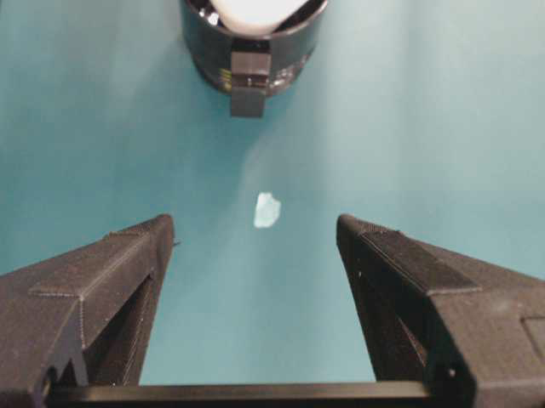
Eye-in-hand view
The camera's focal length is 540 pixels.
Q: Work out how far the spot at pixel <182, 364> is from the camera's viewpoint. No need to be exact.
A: Somewhere near 26 centimeters.
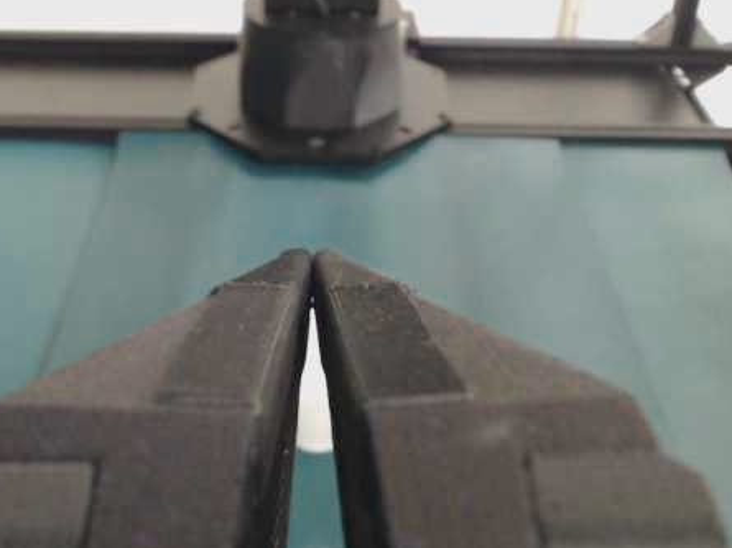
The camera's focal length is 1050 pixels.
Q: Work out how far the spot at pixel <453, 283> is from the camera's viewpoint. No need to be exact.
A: Somewhere near 63 centimeters.
